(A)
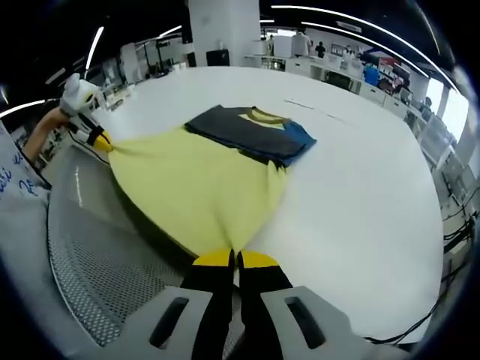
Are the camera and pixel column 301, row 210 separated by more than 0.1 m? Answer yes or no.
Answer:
Yes.
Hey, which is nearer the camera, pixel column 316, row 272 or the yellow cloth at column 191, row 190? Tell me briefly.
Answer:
Pixel column 316, row 272.
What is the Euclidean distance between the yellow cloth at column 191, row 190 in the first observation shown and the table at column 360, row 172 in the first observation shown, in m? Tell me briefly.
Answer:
Roughly 0.356 m.
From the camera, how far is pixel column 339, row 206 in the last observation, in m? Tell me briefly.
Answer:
0.234 m, roughly.
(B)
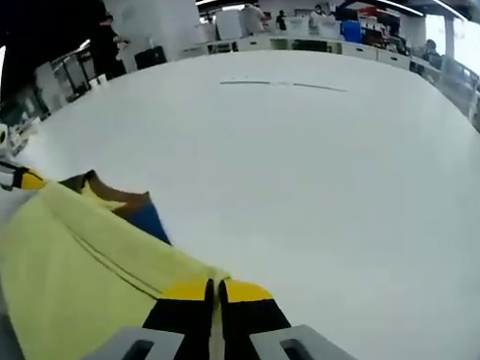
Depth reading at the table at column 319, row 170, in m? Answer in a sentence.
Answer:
It's roughly 0.186 m from the lens.
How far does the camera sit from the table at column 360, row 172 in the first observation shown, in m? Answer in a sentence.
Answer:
I'd say 0.281 m.
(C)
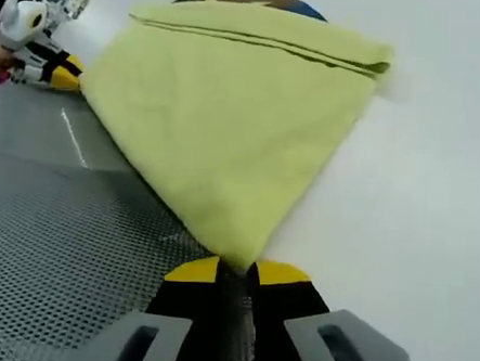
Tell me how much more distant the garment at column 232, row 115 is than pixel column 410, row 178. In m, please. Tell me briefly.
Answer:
0.044 m.
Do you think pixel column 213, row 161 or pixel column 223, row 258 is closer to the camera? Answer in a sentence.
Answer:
Pixel column 223, row 258 is in front.
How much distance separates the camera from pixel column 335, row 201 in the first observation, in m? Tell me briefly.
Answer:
Around 0.242 m.
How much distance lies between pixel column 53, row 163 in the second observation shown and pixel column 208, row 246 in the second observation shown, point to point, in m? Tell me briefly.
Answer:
Just about 0.432 m.
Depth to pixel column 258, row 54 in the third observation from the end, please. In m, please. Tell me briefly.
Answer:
2.030 m, roughly.
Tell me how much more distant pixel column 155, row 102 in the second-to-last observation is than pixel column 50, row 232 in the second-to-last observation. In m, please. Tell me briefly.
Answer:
0.273 m behind.
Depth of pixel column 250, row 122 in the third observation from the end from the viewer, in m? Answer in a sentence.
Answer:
The depth is 0.393 m.
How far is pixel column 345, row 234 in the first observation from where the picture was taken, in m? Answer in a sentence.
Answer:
I'd estimate 0.200 m.
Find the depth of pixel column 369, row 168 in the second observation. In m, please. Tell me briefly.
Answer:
Approximately 0.179 m.
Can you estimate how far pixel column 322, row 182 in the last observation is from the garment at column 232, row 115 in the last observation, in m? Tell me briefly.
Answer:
Close to 0.071 m.
